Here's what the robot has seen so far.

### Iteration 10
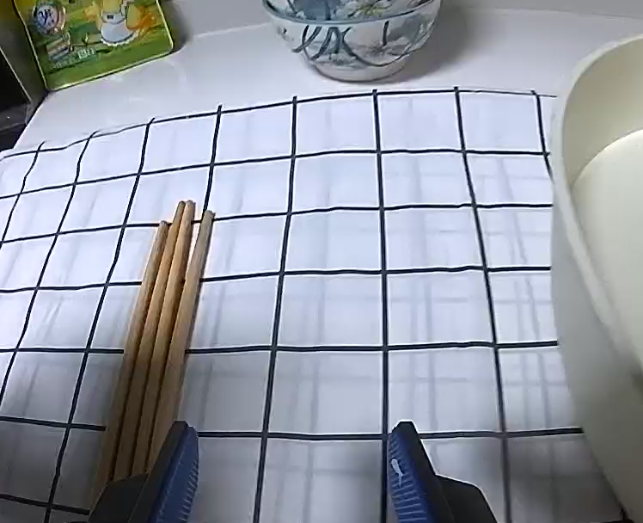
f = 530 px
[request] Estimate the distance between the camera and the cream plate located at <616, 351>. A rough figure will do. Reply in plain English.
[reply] The cream plate located at <616, 351> lies at roughly 12cm from the camera.
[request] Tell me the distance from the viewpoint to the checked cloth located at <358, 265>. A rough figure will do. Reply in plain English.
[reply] In this image, the depth of the checked cloth located at <358, 265> is roughly 24cm.

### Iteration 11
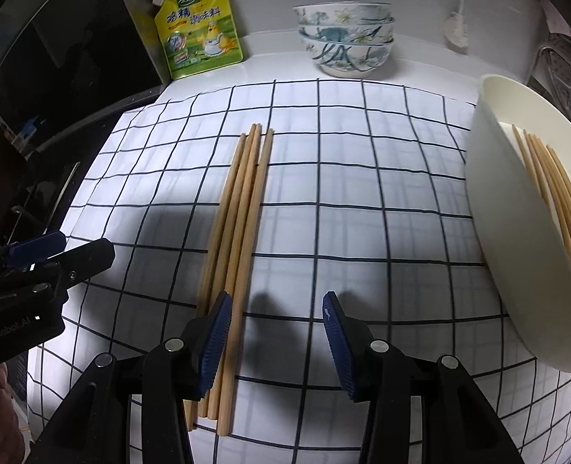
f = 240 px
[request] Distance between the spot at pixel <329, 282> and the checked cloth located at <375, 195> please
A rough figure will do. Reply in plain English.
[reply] The Euclidean distance from the spot at pixel <329, 282> to the checked cloth located at <375, 195> measures 7cm.
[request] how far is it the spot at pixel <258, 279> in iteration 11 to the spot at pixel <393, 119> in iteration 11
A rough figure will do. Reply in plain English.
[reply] The distance from the spot at pixel <258, 279> in iteration 11 to the spot at pixel <393, 119> in iteration 11 is 20cm.
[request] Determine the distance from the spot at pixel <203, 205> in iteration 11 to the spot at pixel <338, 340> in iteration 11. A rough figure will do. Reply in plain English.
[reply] The distance separating the spot at pixel <203, 205> in iteration 11 and the spot at pixel <338, 340> in iteration 11 is roughly 14cm.

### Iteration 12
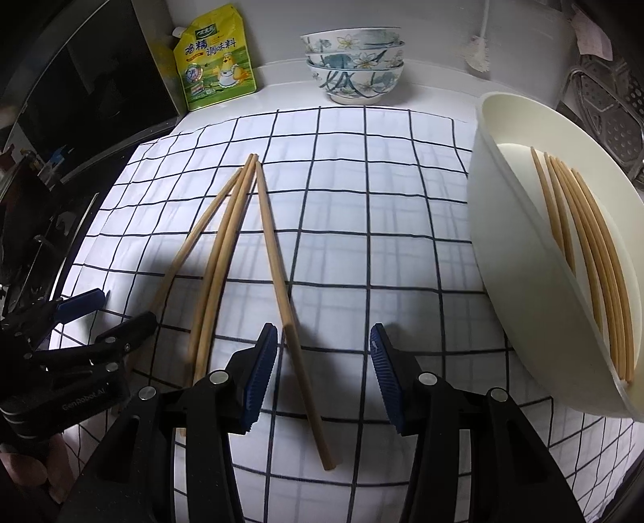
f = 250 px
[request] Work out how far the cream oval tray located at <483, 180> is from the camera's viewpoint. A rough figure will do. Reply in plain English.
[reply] The distance from the camera to the cream oval tray located at <483, 180> comes out to 11cm.
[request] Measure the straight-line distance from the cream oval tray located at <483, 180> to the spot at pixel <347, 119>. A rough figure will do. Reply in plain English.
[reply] The segment joining the cream oval tray located at <483, 180> and the spot at pixel <347, 119> has a length of 16cm.
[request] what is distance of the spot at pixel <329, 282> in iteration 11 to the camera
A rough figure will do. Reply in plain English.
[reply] The distance from the camera to the spot at pixel <329, 282> in iteration 11 is 14cm.
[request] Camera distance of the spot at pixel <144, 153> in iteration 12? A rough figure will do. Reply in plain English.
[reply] The depth of the spot at pixel <144, 153> in iteration 12 is 24cm.

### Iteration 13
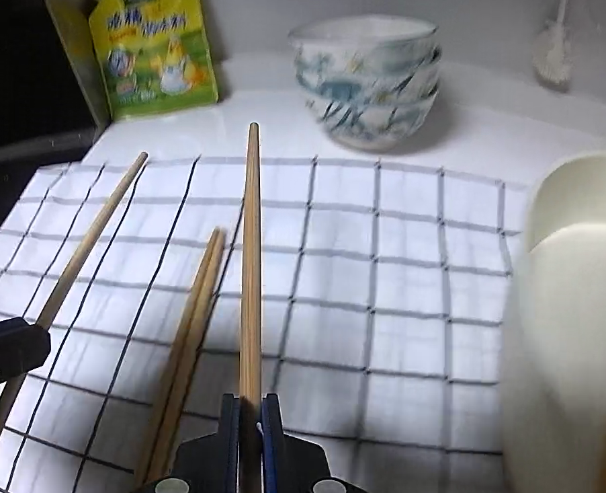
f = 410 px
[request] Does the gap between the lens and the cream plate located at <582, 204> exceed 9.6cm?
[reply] Yes
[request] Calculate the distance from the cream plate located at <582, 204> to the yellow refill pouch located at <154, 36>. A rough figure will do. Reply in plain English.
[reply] Going straight from the cream plate located at <582, 204> to the yellow refill pouch located at <154, 36> covers 41cm.
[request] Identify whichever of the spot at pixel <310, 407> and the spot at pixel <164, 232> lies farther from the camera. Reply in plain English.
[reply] In this photo, of the spot at pixel <310, 407> and the spot at pixel <164, 232>, the more distant one is the spot at pixel <164, 232>.
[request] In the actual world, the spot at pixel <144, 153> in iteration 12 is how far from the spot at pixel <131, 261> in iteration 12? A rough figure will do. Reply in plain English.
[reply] A straight line from the spot at pixel <144, 153> in iteration 12 to the spot at pixel <131, 261> in iteration 12 would be 18cm long.
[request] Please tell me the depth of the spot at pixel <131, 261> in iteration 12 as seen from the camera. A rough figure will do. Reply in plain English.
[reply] The spot at pixel <131, 261> in iteration 12 has a depth from the camera of 17cm.
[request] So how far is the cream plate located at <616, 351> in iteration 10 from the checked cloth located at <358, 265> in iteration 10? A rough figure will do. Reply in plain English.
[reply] The cream plate located at <616, 351> in iteration 10 and the checked cloth located at <358, 265> in iteration 10 sit about 14cm from each other.
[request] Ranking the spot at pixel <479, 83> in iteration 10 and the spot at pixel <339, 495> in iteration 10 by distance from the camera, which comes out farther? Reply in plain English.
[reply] Of the spot at pixel <479, 83> in iteration 10 and the spot at pixel <339, 495> in iteration 10, the one with the larger depth is the spot at pixel <479, 83> in iteration 10.
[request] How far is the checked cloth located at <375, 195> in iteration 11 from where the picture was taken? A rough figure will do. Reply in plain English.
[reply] The image puts the checked cloth located at <375, 195> in iteration 11 at a depth of 17cm.
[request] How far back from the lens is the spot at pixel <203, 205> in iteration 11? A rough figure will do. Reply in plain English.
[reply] The distance from the camera to the spot at pixel <203, 205> in iteration 11 comes out to 18cm.
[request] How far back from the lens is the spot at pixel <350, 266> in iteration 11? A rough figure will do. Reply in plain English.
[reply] The scene depth at the spot at pixel <350, 266> in iteration 11 is 15cm.
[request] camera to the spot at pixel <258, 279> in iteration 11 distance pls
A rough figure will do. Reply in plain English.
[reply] Seen from the camera, the spot at pixel <258, 279> in iteration 11 lies at a depth of 15cm.
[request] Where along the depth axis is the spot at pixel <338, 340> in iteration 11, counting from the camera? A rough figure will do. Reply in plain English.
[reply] The image puts the spot at pixel <338, 340> in iteration 11 at a depth of 9cm.
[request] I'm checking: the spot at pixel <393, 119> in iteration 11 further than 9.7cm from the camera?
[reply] Yes
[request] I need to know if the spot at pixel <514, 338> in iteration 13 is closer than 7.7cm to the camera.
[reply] No
